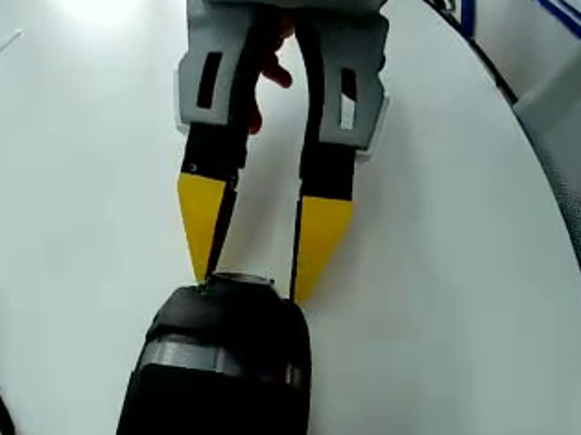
the boxy black tape measure at (213, 417) depth (from camera): 7.1 centimetres
the spot at pixel (71, 264) depth (from camera): 18.5 centimetres
the spot at pixel (133, 10) depth (from camera): 40.3 centimetres
the spot at pixel (166, 183) depth (from camera): 22.8 centimetres
the spot at pixel (353, 338) depth (from camera): 18.3 centimetres
the spot at pixel (347, 404) depth (from camera): 16.2 centimetres
camera-to-spot at pixel (211, 341) distance: 8.0 centimetres
the spot at pixel (498, 260) distance to camera: 23.0 centimetres
